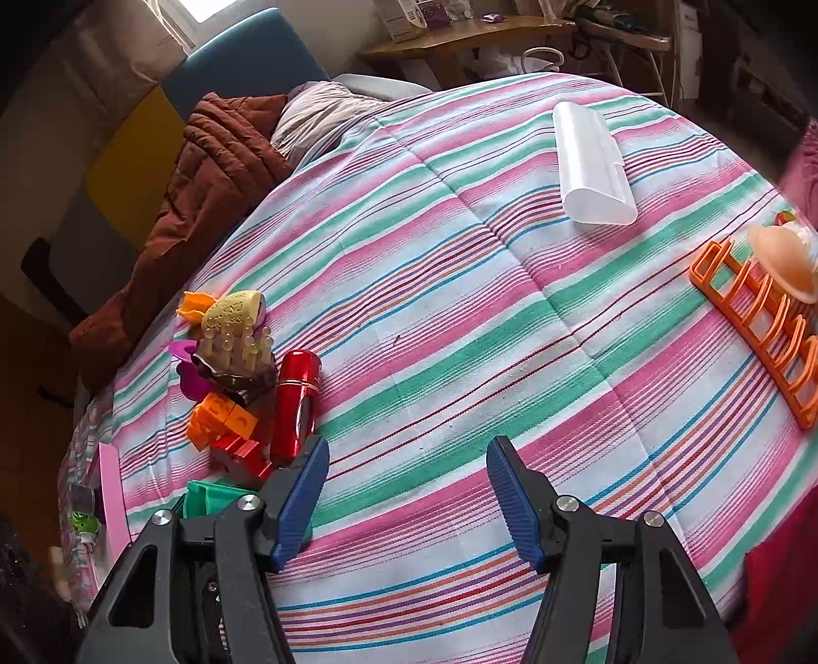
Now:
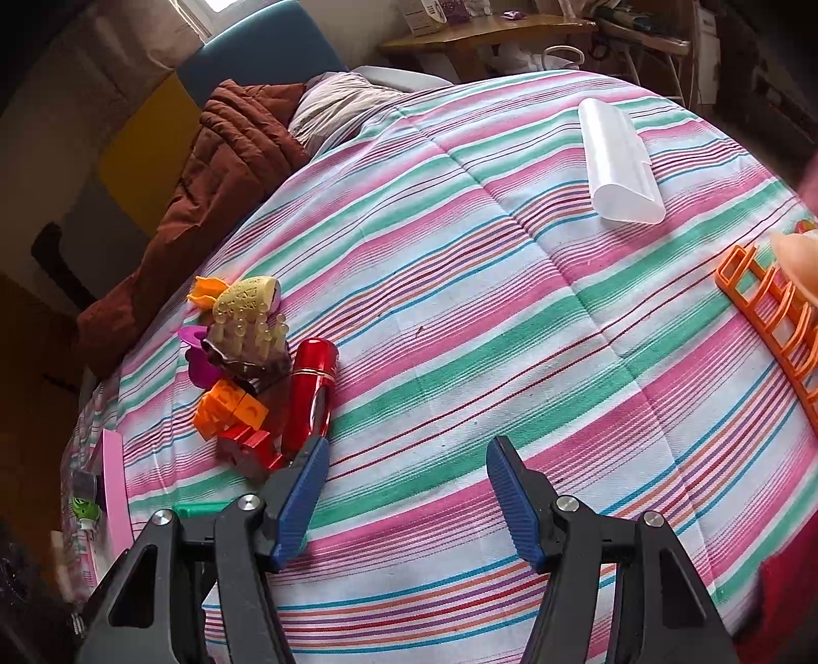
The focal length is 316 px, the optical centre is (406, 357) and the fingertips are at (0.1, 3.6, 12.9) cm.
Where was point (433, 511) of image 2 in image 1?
[414, 511]
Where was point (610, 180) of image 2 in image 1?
[580, 183]
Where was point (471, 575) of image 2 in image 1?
[452, 571]
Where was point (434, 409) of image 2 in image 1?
[412, 414]
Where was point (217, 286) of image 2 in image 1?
[204, 301]
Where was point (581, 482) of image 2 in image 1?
[555, 480]
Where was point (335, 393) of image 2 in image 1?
[318, 402]
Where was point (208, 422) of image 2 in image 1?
[201, 433]
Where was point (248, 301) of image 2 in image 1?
[235, 315]
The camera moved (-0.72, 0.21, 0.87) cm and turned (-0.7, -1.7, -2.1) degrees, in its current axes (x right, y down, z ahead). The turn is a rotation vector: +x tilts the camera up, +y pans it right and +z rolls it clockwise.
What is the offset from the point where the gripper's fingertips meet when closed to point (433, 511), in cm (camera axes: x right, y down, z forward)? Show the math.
Match in image 1: (414, 511)
Lens distortion: too large to triangulate
Estimated depth ≈ 13.4 cm
Right of the camera ≈ 1.2 cm
Down from the camera ≈ 7.2 cm
Offset = (right, down, depth) - fingertips = (1.2, 7.2, 13.4) - (0.1, 3.6, 12.9) = (1.1, 3.6, 0.5) cm
Between the fingers? no
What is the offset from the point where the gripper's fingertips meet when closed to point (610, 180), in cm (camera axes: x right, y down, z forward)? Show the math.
Match in image 1: (580, 183)
Lens distortion: too large to triangulate
Estimated depth ≈ 14.1 cm
Right of the camera ≈ 12.5 cm
Down from the camera ≈ -10.9 cm
Offset = (right, down, depth) - fingertips = (12.5, -10.9, 14.1) - (0.1, 3.6, 12.9) = (12.4, -14.5, 1.2) cm
Between the fingers? no
